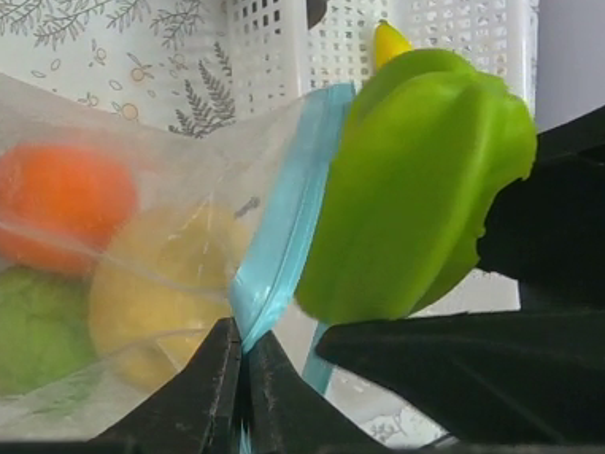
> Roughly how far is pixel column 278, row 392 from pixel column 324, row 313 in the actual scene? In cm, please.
Roughly 8.8 cm.
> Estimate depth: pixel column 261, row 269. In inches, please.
It's roughly 5.6 in from the lens.
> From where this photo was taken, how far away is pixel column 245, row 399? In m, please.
0.106 m from the camera.
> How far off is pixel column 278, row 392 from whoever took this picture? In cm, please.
Depth: 9.5 cm.
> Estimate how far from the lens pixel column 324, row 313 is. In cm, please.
Roughly 18.3 cm.
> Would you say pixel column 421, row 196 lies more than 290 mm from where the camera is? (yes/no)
No.
